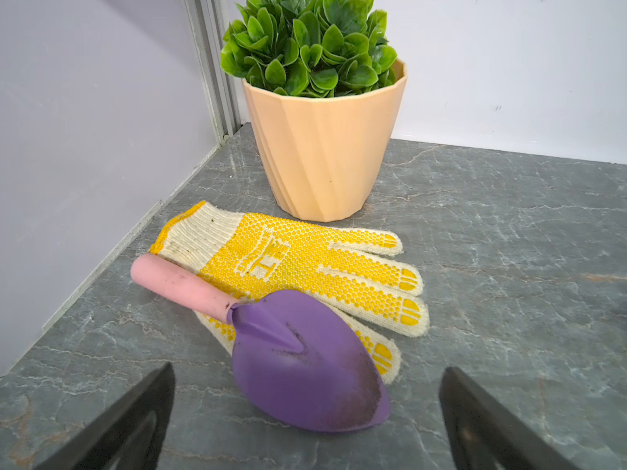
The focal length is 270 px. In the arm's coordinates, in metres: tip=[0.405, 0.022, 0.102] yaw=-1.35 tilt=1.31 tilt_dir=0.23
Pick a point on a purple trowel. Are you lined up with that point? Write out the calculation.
Purple trowel: pixel (306, 360)
Going straight down, the gripper lands at: (301, 454)
Error right in the picture ≈ 0.004 m
Error up in the picture ≈ 0.038 m
Picture right, in the arm's axes = (cos(yaw), sin(yaw)) = (cos(-1.35), sin(-1.35)) = (0.219, -0.976)
Picture up, in the arm's axes = (-sin(yaw), cos(yaw)) = (0.976, 0.219)
Move = error right × picture right + error up × picture up = 0.004 × (0.219, -0.976) + 0.038 × (0.976, 0.219) = (0.038, 0.004) m
Goal = tip + move = (0.405, 0.022) + (0.038, 0.004) = (0.443, 0.026) m
Distance to move = √(0.038² + 0.004²) = 0.038 m
Lined up (within 0.02 m)? 0.038 ≥ 0.02, so no
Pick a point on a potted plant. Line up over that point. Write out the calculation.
Potted plant: pixel (323, 151)
Going straight down, the gripper lands at: (301, 454)
Error right in the picture ≈ 0.021 m
Error up in the picture ≈ 0.158 m
Picture right, in the arm's axes = (cos(yaw), sin(yaw)) = (cos(-1.35), sin(-1.35)) = (0.219, -0.976)
Picture up, in the arm's axes = (-sin(yaw), cos(yaw)) = (0.976, 0.219)
Move = error right × picture right + error up × picture up = 0.021 × (0.219, -0.976) + 0.158 × (0.976, 0.219) = (0.159, 0.014) m
Goal = tip + move = (0.405, 0.022) + (0.159, 0.014) = (0.564, 0.036) m
Distance to move = √(0.159² + 0.014²) = 0.160 m
Lined up before the move (within 0.02 m)? 0.160 ≥ 0.02, so no
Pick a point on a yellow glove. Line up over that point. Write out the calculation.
Yellow glove: pixel (285, 260)
Going straight down, the gripper lands at: (301, 454)
Error right in the picture ≈ -0.012 m
Error up in the picture ≈ 0.127 m
Picture right, in the arm's axes = (cos(yaw), sin(yaw)) = (cos(-1.35), sin(-1.35)) = (0.219, -0.976)
Picture up, in the arm's axes = (-sin(yaw), cos(yaw)) = (0.976, 0.219)
Move = error right × picture right + error up × picture up = -0.012 × (0.219, -0.976) + 0.127 × (0.976, 0.219) = (0.121, 0.040) m
Goal = tip + move = (0.405, 0.022) + (0.121, 0.040) = (0.526, 0.062) m
Distance to move = √(0.121² + 0.040²) = 0.127 m
Lined up before the move (within 0.02 m)? 0.127 ≥ 0.02, so no
